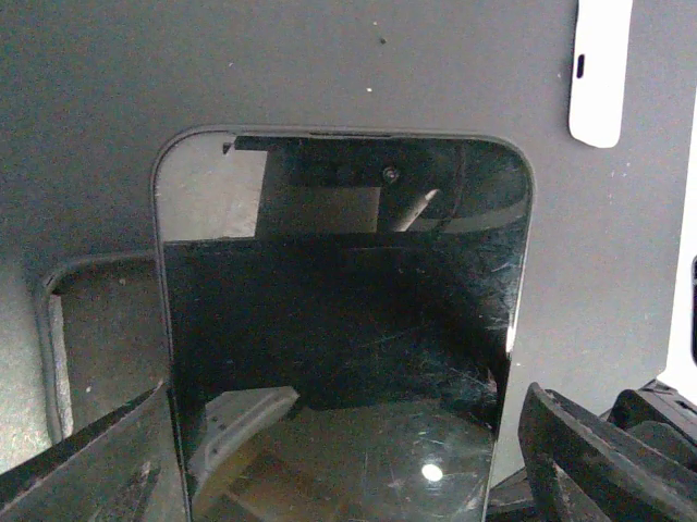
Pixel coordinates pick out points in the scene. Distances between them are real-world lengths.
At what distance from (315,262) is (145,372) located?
9.7cm

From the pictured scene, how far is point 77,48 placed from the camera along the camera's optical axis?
0.133m

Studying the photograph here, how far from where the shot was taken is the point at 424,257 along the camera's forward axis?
10.2 centimetres

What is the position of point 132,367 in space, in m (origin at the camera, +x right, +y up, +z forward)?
(-0.078, -0.037, 0.153)

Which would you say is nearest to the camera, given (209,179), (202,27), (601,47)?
(209,179)

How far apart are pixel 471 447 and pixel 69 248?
0.135m

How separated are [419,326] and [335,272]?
0.98 inches

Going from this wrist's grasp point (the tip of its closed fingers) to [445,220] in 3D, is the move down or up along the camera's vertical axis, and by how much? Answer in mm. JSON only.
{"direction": "up", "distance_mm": 44}

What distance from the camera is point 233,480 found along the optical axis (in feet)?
0.340

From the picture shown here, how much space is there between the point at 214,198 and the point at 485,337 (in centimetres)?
7.1

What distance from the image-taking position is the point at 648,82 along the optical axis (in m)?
0.435

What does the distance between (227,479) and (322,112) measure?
15.1cm

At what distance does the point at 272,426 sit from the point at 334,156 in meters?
0.065

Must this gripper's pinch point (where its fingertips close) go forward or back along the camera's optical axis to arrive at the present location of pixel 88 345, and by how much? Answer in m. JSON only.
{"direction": "forward", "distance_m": 0.048}

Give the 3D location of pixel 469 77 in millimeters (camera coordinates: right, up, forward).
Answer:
(72, 111, 254)

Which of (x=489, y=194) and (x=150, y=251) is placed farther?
(x=150, y=251)

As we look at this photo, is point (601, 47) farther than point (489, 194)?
Yes

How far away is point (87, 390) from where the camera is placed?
14.5 centimetres

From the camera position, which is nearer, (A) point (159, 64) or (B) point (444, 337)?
(B) point (444, 337)

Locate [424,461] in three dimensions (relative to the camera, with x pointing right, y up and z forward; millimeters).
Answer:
(19, -50, 108)

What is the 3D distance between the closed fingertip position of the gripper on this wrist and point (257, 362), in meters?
0.024

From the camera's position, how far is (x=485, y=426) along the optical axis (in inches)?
4.14

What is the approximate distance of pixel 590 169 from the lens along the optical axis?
14.59 inches

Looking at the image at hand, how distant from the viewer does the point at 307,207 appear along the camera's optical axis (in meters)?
0.095

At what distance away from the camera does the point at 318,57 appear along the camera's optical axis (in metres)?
0.188

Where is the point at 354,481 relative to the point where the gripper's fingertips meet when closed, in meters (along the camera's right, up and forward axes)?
(0.001, -0.022, 0.012)

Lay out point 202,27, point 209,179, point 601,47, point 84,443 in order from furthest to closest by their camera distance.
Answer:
point 601,47 > point 202,27 > point 209,179 > point 84,443
